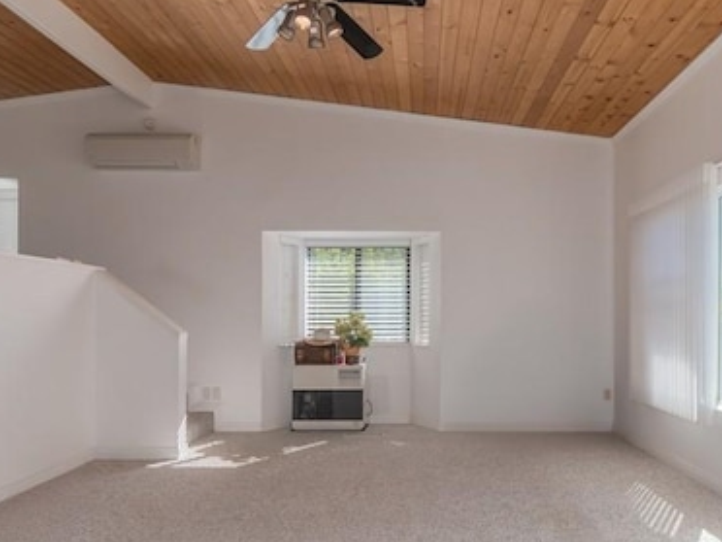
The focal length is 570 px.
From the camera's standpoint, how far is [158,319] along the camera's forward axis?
15.3 ft

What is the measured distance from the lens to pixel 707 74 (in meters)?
3.54

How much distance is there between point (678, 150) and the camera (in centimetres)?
394

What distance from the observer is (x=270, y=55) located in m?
4.85

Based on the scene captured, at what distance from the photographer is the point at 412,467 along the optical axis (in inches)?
162

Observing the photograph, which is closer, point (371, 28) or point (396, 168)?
point (371, 28)

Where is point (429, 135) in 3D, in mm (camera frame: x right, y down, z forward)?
(693, -1301, 5588)

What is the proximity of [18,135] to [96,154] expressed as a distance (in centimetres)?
94

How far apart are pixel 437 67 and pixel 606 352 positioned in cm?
301

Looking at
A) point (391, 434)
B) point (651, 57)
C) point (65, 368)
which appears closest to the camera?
point (651, 57)

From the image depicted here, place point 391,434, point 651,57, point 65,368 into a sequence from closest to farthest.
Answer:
point 651,57 < point 65,368 < point 391,434

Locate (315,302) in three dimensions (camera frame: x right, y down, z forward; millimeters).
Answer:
(-464, 352, 6291)

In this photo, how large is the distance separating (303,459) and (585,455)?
224 cm

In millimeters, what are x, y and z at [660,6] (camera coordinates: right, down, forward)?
(1671, -1463, 3089)

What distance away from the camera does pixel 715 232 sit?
3.45 meters

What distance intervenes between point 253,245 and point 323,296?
0.97 metres

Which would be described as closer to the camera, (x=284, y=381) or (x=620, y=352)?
(x=620, y=352)

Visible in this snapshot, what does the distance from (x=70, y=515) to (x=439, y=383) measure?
319 centimetres

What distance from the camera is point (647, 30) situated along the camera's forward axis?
3348 mm

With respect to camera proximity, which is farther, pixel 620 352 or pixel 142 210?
pixel 142 210

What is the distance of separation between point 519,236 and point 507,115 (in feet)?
3.64

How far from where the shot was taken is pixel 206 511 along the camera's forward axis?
329cm

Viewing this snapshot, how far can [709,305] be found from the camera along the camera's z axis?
11.3ft
